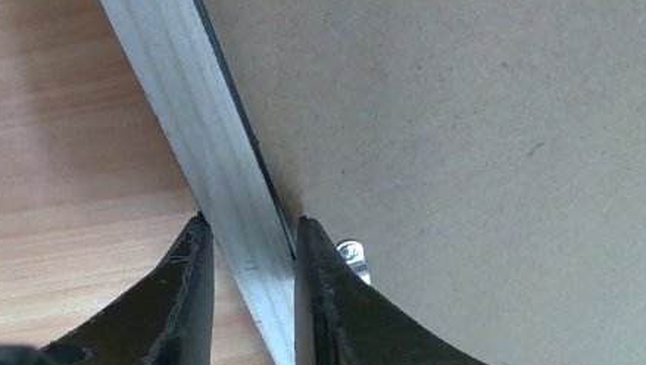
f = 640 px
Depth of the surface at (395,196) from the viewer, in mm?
166 mm
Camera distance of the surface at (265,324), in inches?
6.6 in
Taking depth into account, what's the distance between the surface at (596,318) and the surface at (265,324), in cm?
11.1 cm
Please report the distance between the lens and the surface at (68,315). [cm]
16.5 cm
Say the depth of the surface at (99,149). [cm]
14.0 cm
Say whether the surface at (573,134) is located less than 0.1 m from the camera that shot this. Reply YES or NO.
NO
